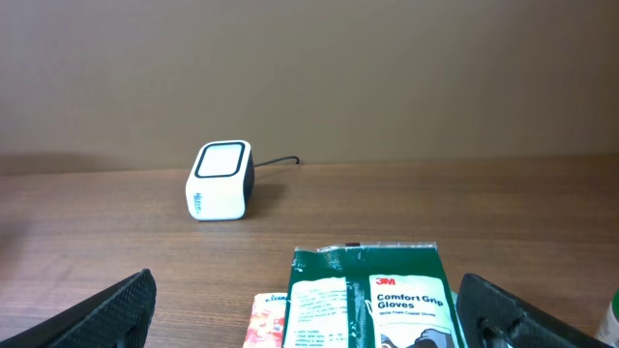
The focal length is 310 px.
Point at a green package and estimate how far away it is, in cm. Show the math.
Pixel: (370, 301)
Edge pixels: (288, 295), (450, 295)
Span in the image = 450 - 288 = 162 px
Actual span ≈ 13.2 cm
Depth = focal length * actual span / span in the image = 310 * 13.2 / 162 = 25.3 cm
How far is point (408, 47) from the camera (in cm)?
52.5
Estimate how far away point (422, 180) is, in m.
0.53
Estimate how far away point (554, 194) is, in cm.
45.2
